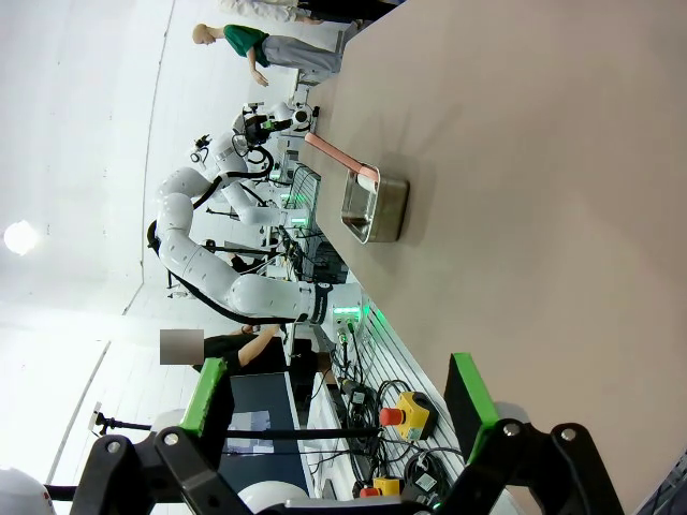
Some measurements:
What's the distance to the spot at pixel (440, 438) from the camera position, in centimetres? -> 70.3 cm
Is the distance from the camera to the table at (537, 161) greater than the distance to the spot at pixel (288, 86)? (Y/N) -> N
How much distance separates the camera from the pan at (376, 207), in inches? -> 23.3 in
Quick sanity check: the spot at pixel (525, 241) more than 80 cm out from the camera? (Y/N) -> N
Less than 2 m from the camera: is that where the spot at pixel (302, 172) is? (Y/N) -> N
